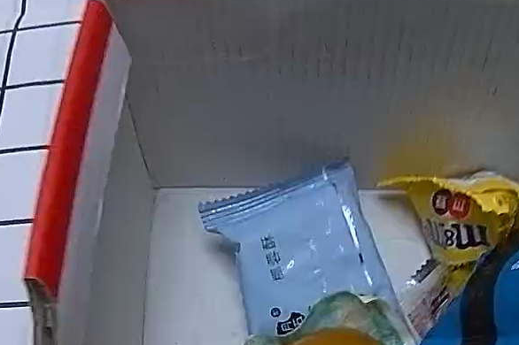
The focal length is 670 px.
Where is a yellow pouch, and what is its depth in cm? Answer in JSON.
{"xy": [465, 214], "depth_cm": 24.0}
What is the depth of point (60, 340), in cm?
14.8
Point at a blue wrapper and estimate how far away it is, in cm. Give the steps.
Pixel: (302, 238)
Opposite edges: (240, 273), (371, 233)
Apparent size = sqrt((371 - 240)^2 + (273 - 233)^2) = 137 px
Actual size ≈ 5.1 cm
Depth = focal length * actual size / apparent size = 670 * 5.1 / 137 = 24.9 cm
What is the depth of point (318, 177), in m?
0.26
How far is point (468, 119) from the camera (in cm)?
24.1
